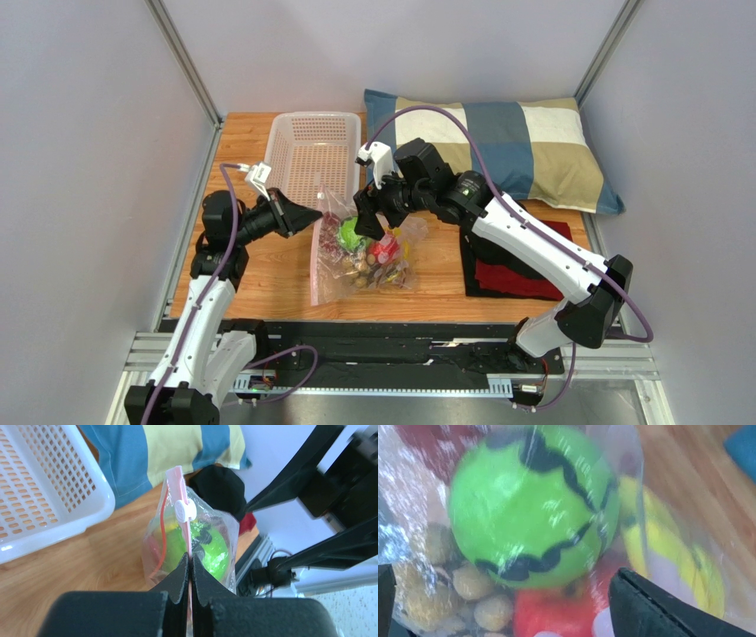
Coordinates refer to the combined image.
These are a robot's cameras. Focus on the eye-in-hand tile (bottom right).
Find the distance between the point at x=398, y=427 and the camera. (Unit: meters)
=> 0.178 m
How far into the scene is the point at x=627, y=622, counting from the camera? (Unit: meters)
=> 0.123 m
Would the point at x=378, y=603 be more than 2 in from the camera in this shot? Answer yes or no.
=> yes
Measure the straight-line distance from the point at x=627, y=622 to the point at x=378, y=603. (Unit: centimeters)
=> 6.8 cm
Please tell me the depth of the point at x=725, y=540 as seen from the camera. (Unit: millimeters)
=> 391 mm
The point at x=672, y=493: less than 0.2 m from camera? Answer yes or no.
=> no
